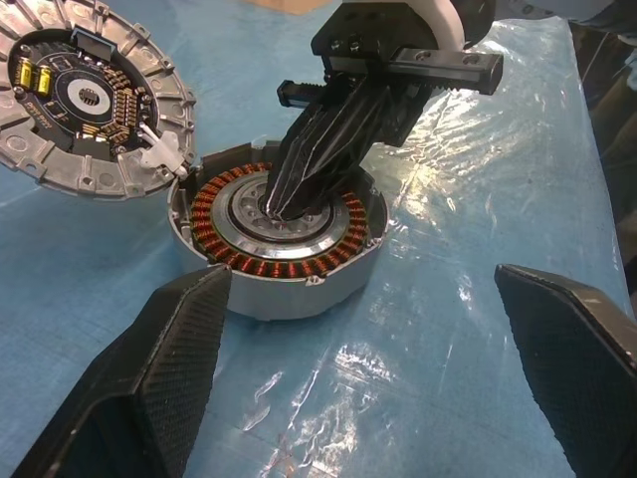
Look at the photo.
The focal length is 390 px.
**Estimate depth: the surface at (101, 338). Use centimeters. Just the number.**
15

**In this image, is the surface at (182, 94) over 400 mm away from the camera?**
No.

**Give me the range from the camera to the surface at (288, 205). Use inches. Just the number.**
6

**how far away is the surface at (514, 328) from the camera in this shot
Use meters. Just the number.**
0.09

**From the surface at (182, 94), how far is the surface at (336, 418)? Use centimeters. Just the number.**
16

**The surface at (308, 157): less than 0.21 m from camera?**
Yes.

